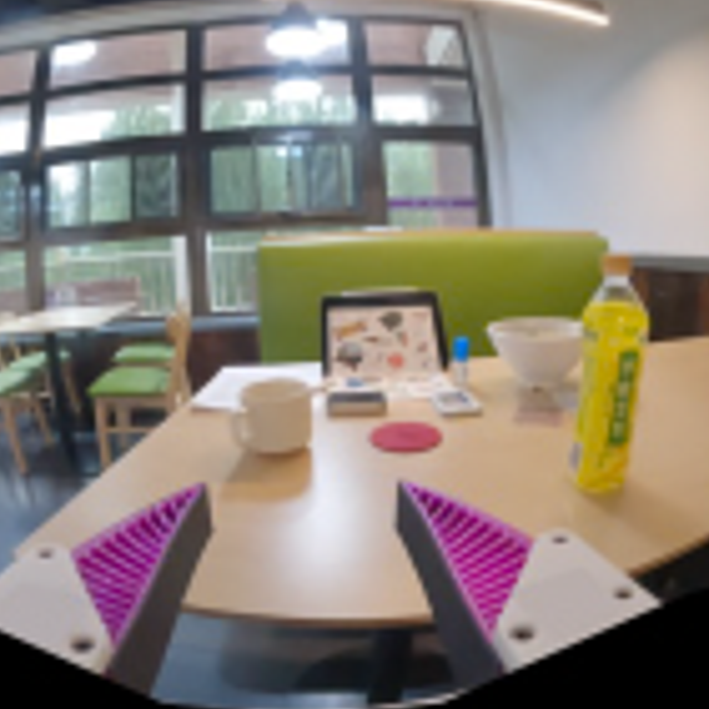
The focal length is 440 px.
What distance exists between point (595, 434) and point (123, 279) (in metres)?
3.301

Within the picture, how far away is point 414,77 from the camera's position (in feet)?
9.560

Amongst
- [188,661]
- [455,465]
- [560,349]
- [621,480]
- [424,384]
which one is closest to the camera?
[621,480]

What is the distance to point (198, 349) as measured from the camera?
3.001 meters

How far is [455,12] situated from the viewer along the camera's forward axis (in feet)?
8.701

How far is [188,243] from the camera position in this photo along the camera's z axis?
2.998 metres

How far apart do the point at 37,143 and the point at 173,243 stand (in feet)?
4.773

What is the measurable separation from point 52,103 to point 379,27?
270.8cm

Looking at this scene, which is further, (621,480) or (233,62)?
(233,62)

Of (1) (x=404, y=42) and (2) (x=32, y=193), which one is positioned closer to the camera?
(2) (x=32, y=193)

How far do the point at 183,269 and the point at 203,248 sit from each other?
21.5cm

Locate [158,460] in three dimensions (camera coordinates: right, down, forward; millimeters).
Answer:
(-226, 128, 469)

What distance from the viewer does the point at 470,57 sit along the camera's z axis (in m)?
2.784

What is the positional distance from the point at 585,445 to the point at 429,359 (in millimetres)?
495

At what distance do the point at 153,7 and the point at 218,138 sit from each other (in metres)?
1.259

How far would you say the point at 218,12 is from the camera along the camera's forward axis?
2.484 meters

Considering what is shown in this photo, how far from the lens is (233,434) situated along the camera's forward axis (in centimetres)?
55.5

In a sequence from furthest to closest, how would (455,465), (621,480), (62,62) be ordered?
(62,62), (455,465), (621,480)

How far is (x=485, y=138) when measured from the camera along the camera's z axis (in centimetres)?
293.9

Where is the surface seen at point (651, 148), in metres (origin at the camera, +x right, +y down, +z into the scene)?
(1.168, -0.737, 1.233)

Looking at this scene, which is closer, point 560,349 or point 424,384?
point 560,349

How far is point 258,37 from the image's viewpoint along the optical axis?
2689 mm

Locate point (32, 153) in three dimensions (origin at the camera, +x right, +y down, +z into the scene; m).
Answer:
(-2.455, -1.527, 2.438)
